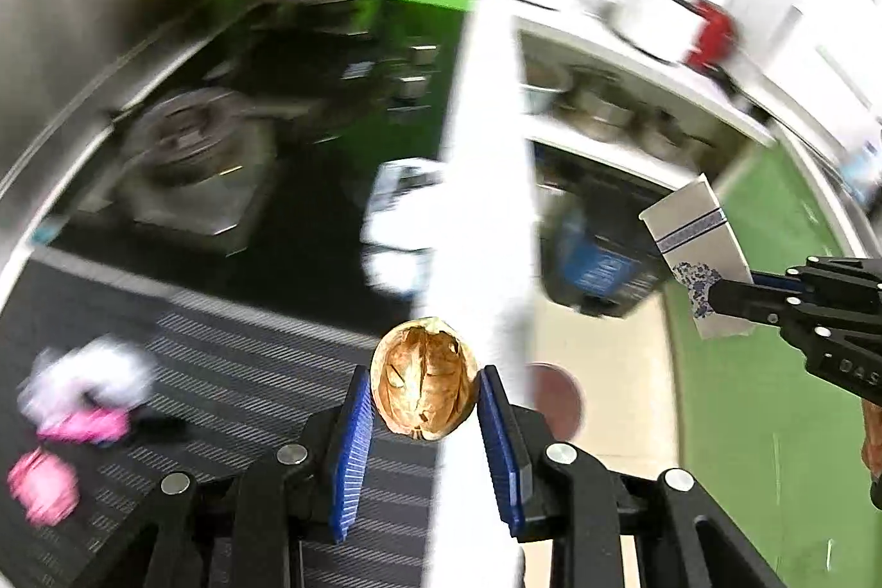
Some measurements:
What's the actual width across the brown walnut shell at pixel <422, 368>, in cm? Roughly is fine.
Answer: 3 centimetres
Between the pink paper at pixel <105, 420> and the brown walnut shell at pixel <422, 368>, which is further from where the shot was taken?
Answer: the pink paper
